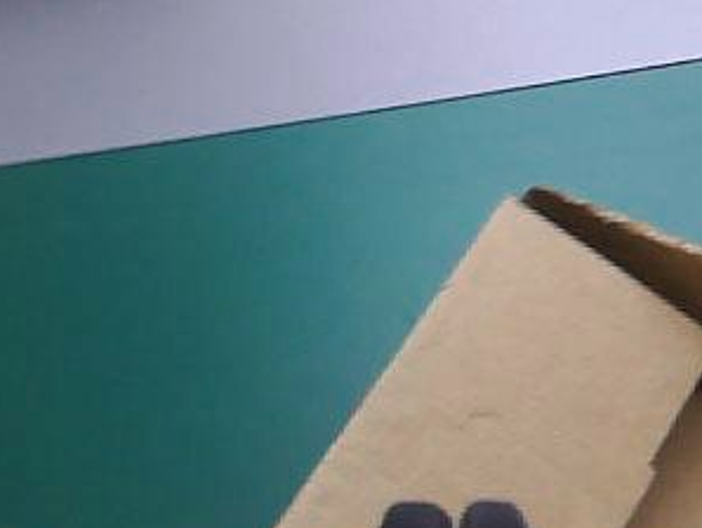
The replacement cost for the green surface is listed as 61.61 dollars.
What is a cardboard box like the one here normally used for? Packing, storing or shipping things
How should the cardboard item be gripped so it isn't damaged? Grip it gently by an edge, without squeezing hard enough to crush or bend the cardboard.
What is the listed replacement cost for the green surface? The listed replacement cost is 61.61 dollars.
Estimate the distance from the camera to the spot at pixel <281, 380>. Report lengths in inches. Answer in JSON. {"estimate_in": 22.6}
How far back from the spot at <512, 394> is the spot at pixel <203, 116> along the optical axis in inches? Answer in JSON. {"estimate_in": 39.8}
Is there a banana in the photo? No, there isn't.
